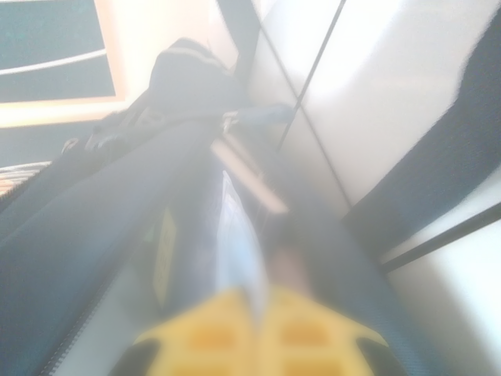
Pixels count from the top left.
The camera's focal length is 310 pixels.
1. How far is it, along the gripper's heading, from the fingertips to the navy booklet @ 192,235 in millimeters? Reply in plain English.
96 millimeters in the pointing direction.
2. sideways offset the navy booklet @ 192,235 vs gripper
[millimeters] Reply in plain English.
That's 39 millimeters to the left.
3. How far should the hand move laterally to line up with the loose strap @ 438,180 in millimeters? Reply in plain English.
Close to 58 millimeters to the right.
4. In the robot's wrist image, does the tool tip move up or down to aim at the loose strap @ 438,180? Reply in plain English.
Looks like up.
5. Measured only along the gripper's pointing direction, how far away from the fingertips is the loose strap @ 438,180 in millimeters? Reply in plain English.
21 millimeters more.
